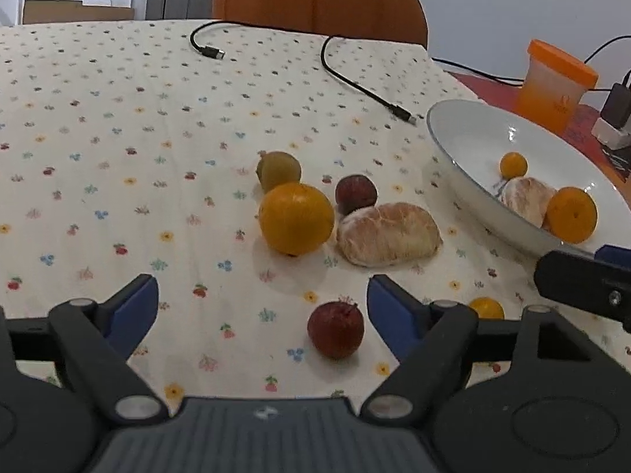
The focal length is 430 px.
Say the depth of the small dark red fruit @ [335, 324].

165 mm.

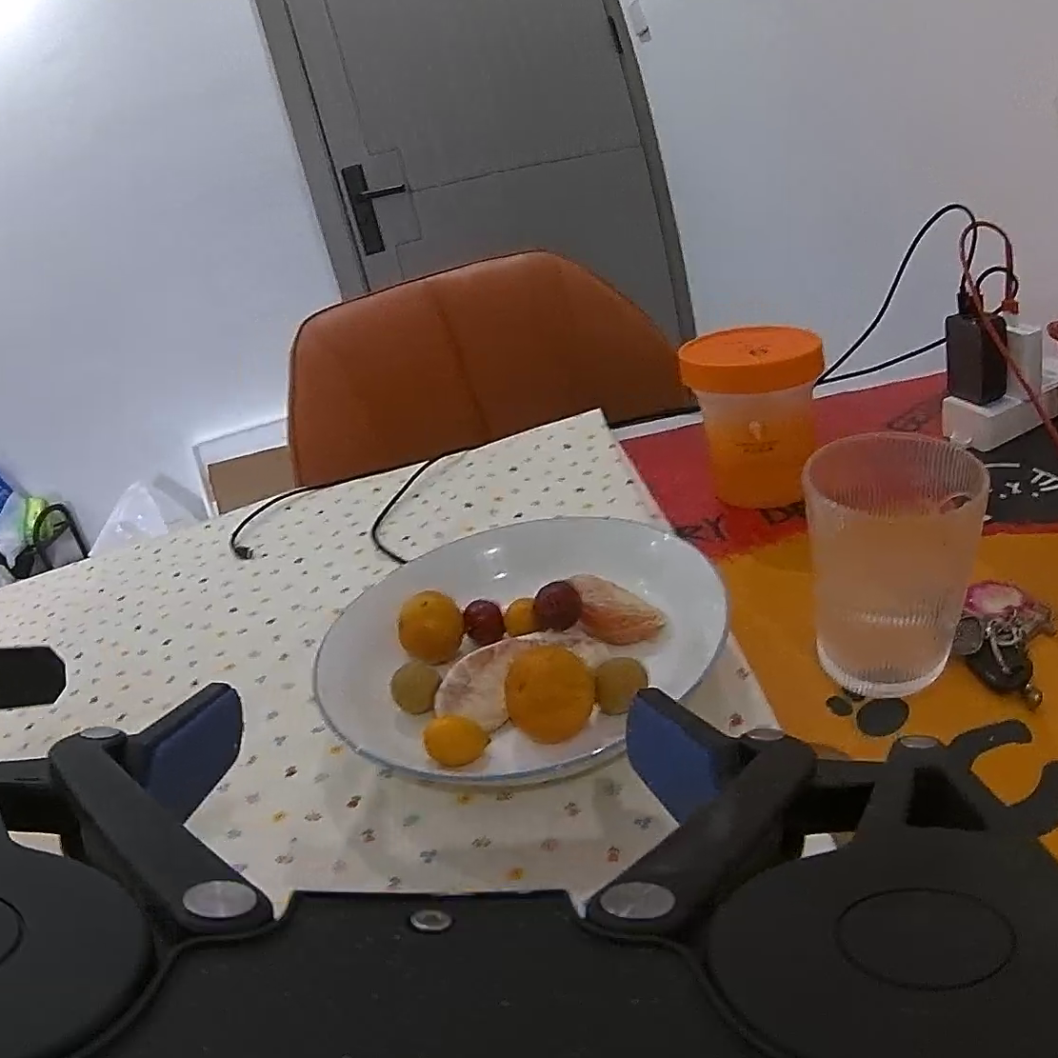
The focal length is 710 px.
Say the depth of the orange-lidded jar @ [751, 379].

394 mm.

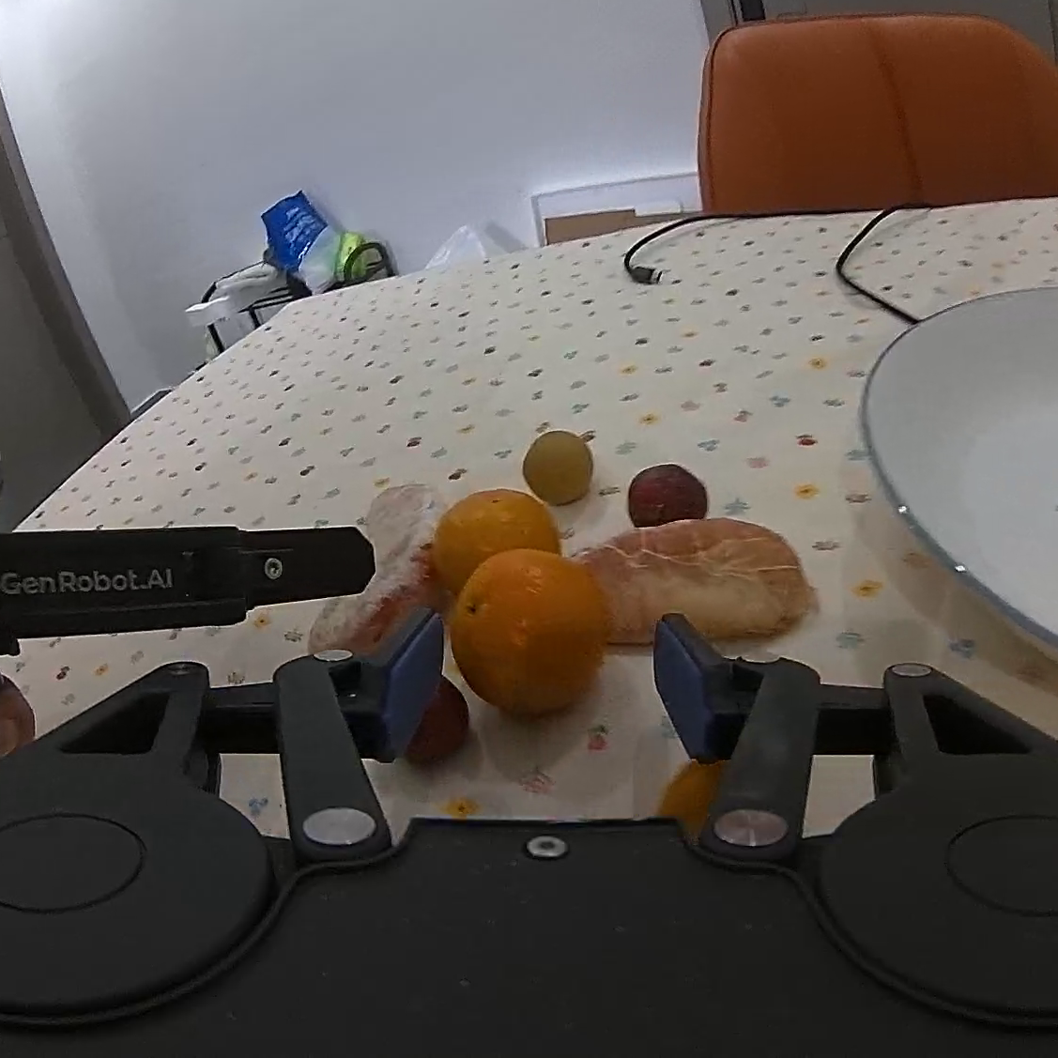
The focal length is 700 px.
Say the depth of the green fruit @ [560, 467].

244 mm.

